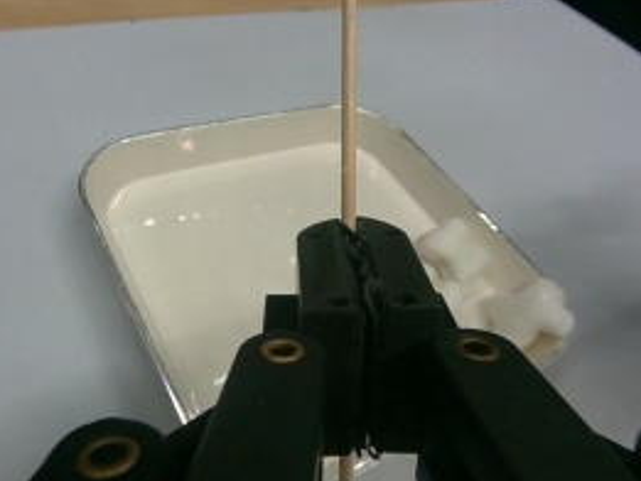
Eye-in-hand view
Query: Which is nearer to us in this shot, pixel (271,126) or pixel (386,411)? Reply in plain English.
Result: In the depth comparison of pixel (271,126) and pixel (386,411), the closer one is pixel (386,411).
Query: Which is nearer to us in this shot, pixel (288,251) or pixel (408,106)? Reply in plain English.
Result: In the depth comparison of pixel (288,251) and pixel (408,106), the closer one is pixel (288,251).
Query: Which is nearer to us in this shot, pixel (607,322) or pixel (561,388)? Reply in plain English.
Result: In the depth comparison of pixel (607,322) and pixel (561,388), the closer one is pixel (561,388).
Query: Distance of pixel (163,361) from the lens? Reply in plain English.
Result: The image puts pixel (163,361) at a depth of 15.3 centimeters.
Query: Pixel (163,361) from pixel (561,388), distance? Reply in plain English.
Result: Pixel (561,388) lies at a distance from pixel (163,361) of about 14.8 centimeters.
